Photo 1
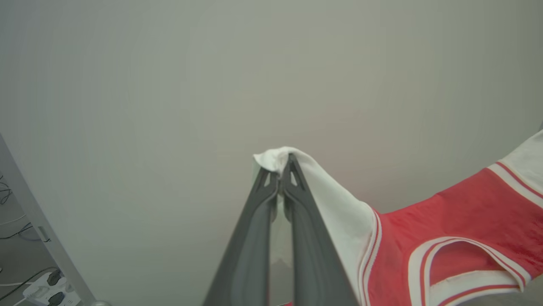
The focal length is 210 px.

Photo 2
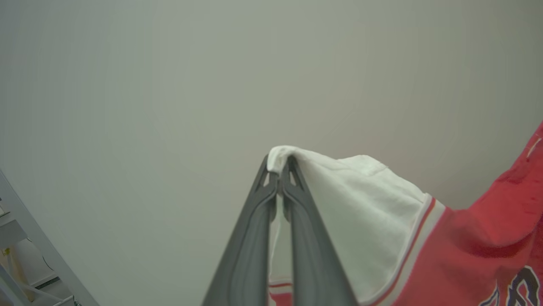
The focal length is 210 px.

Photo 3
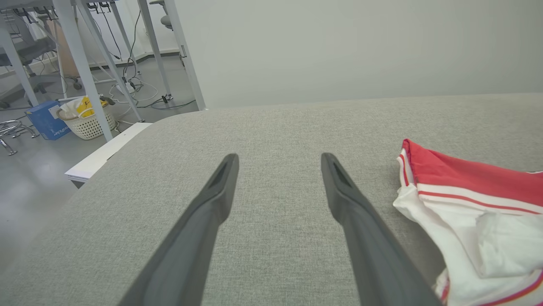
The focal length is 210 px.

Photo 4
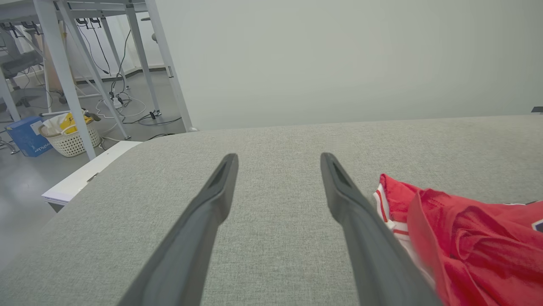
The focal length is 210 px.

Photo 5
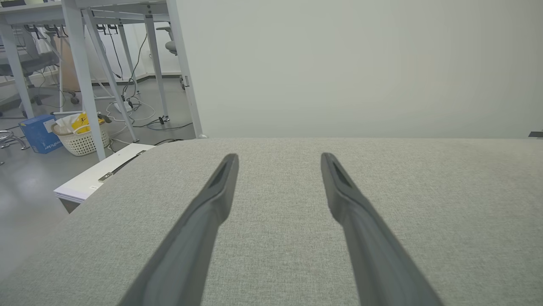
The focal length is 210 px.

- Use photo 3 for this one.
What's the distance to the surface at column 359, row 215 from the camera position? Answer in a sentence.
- I'd estimate 0.072 m.
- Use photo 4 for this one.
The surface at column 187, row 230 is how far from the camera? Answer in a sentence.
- It's 0.063 m away.
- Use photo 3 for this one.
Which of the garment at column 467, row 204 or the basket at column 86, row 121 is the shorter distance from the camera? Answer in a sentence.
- That's the garment.
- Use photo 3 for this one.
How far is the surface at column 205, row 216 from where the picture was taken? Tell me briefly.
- About 0.070 m.
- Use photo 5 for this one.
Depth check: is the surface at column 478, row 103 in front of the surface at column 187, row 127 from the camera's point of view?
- yep
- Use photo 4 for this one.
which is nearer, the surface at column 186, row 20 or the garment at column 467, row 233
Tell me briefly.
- Going with the garment at column 467, row 233.
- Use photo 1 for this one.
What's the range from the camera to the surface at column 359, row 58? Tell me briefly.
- About 0.372 m from the camera.
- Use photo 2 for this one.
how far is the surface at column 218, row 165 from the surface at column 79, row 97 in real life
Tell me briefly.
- About 0.251 m.
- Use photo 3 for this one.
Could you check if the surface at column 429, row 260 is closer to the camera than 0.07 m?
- nope
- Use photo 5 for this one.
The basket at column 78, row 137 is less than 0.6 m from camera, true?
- nope
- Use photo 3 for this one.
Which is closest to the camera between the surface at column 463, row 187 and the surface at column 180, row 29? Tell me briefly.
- Looks like the surface at column 463, row 187.
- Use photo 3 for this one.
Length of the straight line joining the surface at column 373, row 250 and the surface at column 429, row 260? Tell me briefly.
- 0.160 m or so.
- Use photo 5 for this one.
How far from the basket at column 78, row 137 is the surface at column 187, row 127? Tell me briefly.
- About 0.627 m.
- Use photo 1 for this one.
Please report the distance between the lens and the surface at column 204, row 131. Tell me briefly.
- 0.361 m or so.
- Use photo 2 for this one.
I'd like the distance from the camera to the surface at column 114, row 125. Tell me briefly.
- 0.329 m from the camera.
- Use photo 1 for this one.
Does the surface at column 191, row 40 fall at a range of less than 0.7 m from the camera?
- yep
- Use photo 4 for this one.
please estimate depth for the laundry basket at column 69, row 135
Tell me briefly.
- Estimated at 1.138 m.
